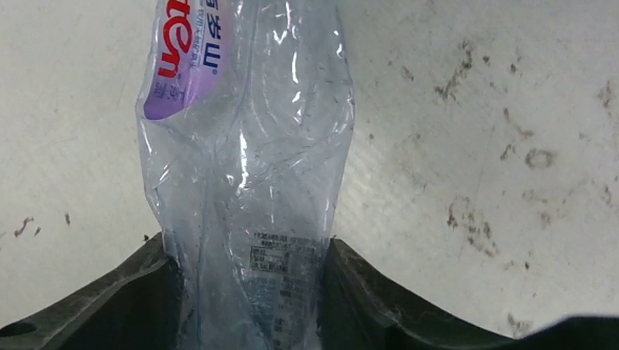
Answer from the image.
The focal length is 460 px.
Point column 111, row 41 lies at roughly 16 centimeters from the camera.
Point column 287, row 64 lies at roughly 15 centimeters from the camera.
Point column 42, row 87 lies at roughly 16 centimeters from the camera.
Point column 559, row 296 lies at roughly 16 centimeters from the camera.
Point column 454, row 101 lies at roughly 16 centimeters from the camera.
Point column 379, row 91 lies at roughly 16 centimeters from the camera.
